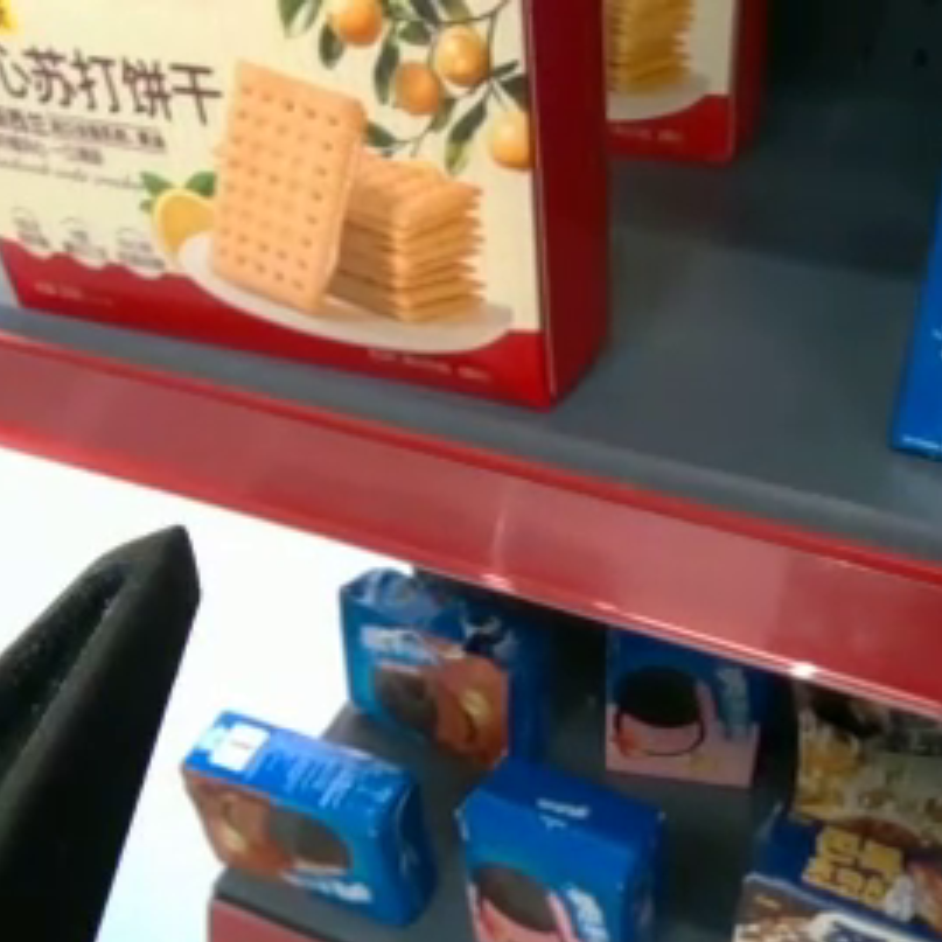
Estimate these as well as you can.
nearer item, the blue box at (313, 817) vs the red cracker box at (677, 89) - the red cracker box
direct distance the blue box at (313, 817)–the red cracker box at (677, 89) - 0.413 metres
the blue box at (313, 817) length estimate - 0.152 metres
